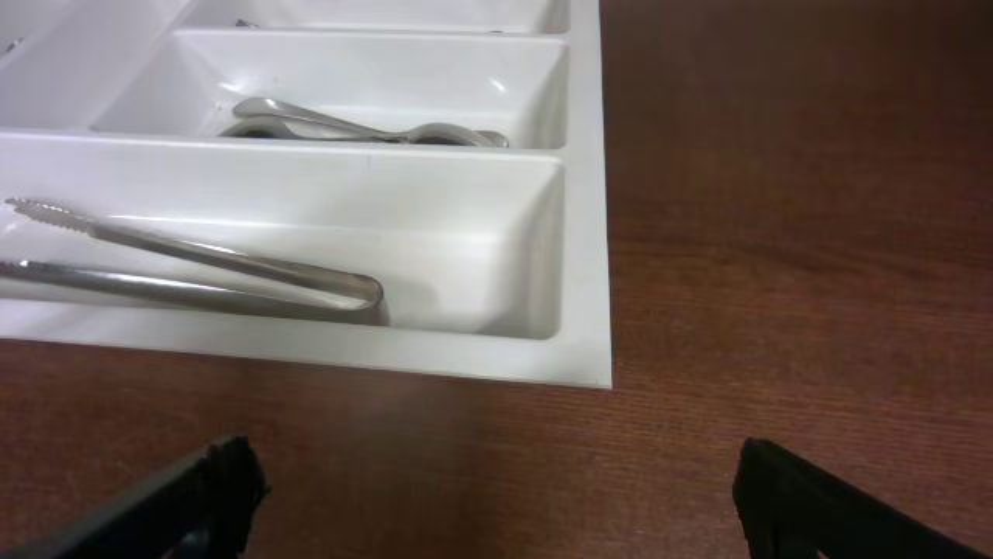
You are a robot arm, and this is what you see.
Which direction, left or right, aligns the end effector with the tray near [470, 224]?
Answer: left
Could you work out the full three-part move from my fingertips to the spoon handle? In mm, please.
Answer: left 155 millimeters, up 37 millimeters, forward 264 millimeters
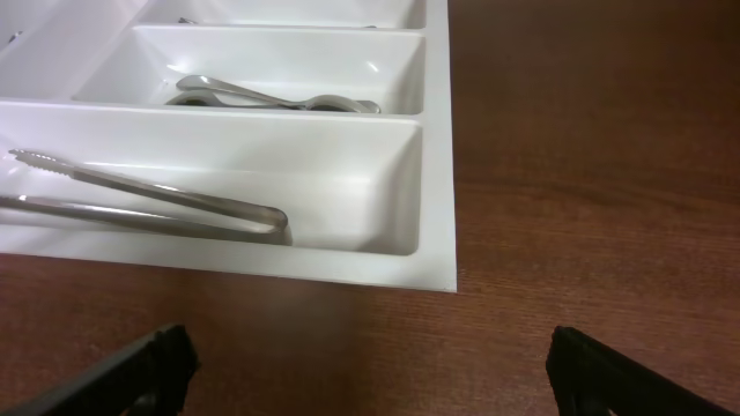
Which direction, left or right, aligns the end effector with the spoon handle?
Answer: left
